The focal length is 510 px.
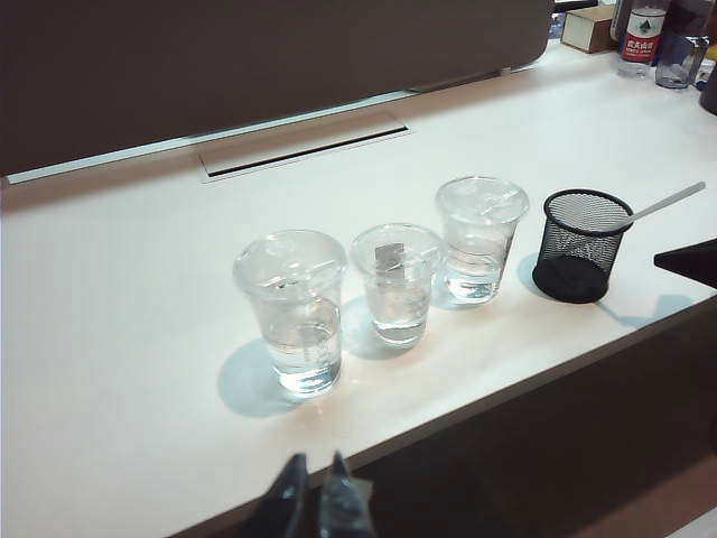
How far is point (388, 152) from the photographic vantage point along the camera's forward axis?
2.907 feet

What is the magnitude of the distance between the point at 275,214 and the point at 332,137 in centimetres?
26.2

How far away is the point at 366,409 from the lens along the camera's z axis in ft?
1.592

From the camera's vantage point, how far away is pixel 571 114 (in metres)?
0.977

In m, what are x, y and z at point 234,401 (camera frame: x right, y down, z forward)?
(-0.130, 0.129, 0.498)

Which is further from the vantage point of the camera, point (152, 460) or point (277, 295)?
point (152, 460)

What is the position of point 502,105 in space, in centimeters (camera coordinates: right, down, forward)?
(26.9, -32.9, 102.2)

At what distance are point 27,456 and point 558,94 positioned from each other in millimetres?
1059

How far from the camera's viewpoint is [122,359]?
0.547 metres

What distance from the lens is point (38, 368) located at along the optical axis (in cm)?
54.2

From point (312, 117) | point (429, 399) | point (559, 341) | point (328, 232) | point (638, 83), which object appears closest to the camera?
point (429, 399)

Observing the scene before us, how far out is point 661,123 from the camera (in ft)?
3.057

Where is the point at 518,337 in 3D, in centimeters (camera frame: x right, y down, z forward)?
(16.1, 7.3, 54.7)

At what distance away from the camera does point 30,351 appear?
1.841 ft

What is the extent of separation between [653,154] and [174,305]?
0.779 metres

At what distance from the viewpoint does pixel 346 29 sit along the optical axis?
3.013 feet

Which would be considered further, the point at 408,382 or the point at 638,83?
the point at 638,83

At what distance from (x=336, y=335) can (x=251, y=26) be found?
2.040 feet

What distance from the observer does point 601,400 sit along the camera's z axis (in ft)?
4.332

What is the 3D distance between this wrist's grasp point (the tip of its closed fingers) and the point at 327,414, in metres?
0.402

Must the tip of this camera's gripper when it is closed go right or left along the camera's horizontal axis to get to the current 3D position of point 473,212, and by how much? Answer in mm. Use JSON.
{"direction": "right", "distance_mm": 117}

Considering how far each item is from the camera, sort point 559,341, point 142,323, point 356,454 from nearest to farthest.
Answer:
1. point 356,454
2. point 559,341
3. point 142,323

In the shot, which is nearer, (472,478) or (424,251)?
(424,251)

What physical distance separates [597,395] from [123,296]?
3.884 feet

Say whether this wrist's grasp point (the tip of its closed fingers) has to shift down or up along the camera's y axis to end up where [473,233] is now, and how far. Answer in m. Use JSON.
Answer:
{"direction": "up", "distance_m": 0.075}

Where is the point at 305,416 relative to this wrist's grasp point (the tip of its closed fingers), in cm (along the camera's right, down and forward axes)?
(-5.0, 10.1, 38.7)

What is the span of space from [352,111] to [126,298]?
0.602m
